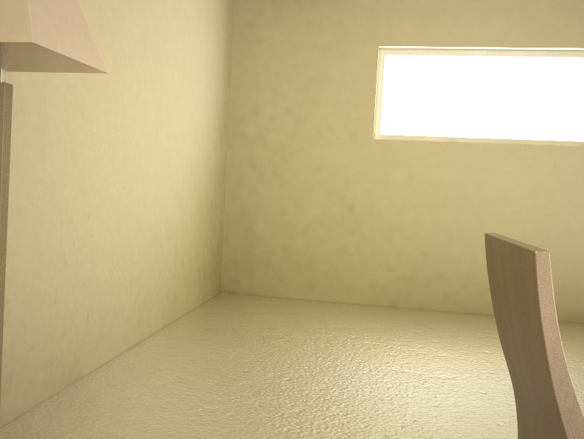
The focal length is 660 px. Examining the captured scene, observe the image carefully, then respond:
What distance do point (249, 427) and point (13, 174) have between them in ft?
4.91

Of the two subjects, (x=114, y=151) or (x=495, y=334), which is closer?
(x=114, y=151)

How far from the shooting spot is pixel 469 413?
3.32 m

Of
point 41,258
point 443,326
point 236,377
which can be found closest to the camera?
point 41,258

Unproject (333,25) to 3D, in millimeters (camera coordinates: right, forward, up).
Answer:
(384, 6088, 1782)

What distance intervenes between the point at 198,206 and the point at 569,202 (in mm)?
3220

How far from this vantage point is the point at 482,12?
5.90 metres

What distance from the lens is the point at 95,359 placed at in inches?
142

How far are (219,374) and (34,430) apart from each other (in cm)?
118

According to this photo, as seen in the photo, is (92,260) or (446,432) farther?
(92,260)

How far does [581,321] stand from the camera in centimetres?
590

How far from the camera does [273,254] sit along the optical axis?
20.6 ft

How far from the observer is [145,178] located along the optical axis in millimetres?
4188

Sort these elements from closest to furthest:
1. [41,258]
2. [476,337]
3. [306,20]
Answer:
[41,258] < [476,337] < [306,20]

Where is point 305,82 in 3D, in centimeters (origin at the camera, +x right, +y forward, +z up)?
(13, 615, 128)

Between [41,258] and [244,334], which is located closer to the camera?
[41,258]

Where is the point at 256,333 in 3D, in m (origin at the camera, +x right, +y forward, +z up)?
(-0.26, 4.75, -0.82)

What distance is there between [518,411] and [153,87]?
350 centimetres

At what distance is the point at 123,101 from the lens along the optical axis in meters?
3.78

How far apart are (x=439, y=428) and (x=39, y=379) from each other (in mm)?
1867

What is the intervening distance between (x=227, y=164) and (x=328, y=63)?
4.35ft

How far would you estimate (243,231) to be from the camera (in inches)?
248

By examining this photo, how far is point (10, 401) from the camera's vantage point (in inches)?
109
